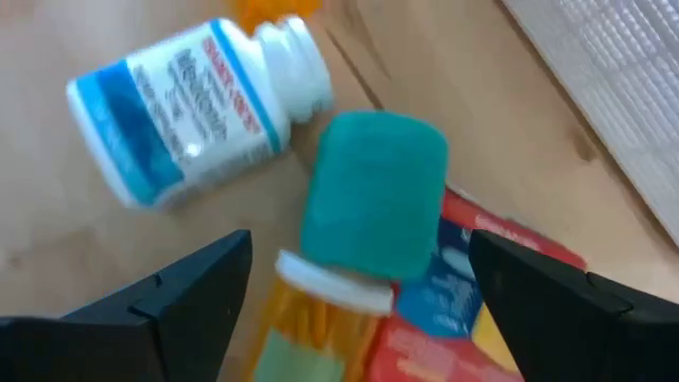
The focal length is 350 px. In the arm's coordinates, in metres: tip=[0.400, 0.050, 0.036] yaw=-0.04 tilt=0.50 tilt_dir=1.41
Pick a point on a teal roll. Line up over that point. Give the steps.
Teal roll: pixel (373, 197)
Going straight down, the gripper lands at: (366, 249)
Error right in the image ≈ 0.002 m
Error up in the image ≈ 0.018 m
Image right, in the arm's axes = (cos(yaw), sin(yaw)) = (cos(-0.04), sin(-0.04)) = (0.999, -0.040)
Image up, in the arm's axes = (-sin(yaw), cos(yaw)) = (0.040, 0.999)
Move = error right · image right + error up · image up = 0.002 · (0.999, -0.040) + 0.018 · (0.040, 0.999) = (0.003, 0.018) m
Target = tip + move = (0.400, 0.050) + (0.003, 0.018) = (0.403, 0.068) m
Length of the move = √(0.003² + 0.018²) = 0.018 m
Lined up to begin with (within 0.02 m)? 0.018 < 0.02, so yes
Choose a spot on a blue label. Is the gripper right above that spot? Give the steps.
Blue label: pixel (189, 106)
Going straight down, the gripper lands at: (366, 249)
Error right in the image ≈ -0.061 m
Error up in the image ≈ 0.049 m
Image right, in the arm's axes = (cos(yaw), sin(yaw)) = (cos(-0.04), sin(-0.04)) = (0.999, -0.040)
Image up, in the arm's axes = (-sin(yaw), cos(yaw)) = (0.040, 0.999)
Move = error right · image right + error up · image up = -0.061 · (0.999, -0.040) + 0.049 · (0.040, 0.999) = (-0.059, 0.051) m
Target = tip + move = (0.400, 0.050) + (-0.059, 0.051) = (0.341, 0.101) m
Length of the move = √((-0.059)² + 0.051²) = 0.078 m
Lined up (within 0.02 m)? 0.078 ≥ 0.02, so no
